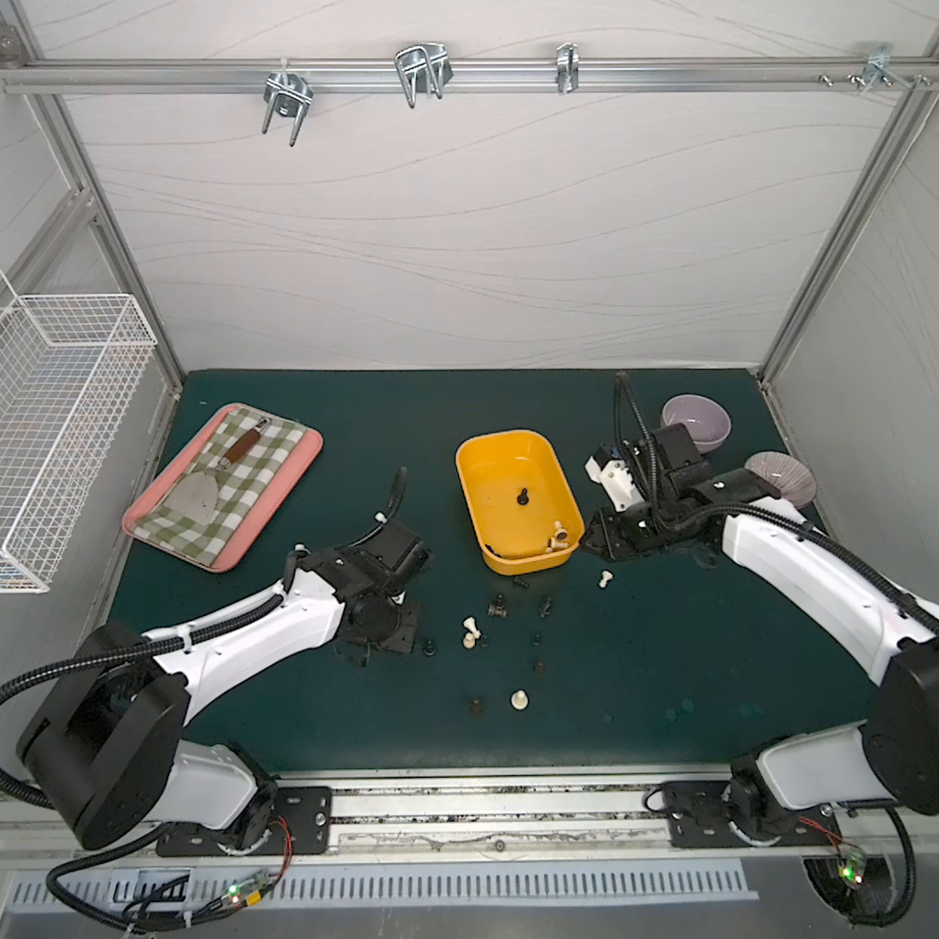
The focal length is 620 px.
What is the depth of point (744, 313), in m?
1.174
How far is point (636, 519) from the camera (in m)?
0.739
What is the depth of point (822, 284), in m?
1.084
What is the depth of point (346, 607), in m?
0.597
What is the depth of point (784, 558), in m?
0.541
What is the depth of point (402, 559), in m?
0.690
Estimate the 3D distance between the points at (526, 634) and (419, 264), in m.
0.638
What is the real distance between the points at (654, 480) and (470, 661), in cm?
39.0
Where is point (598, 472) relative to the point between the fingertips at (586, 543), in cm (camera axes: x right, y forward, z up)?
0.5, -4.7, 10.0
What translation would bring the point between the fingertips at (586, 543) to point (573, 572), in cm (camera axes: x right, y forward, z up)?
0.3, 10.3, -6.2
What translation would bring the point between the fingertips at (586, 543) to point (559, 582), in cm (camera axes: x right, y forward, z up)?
-2.1, 9.7, -7.6
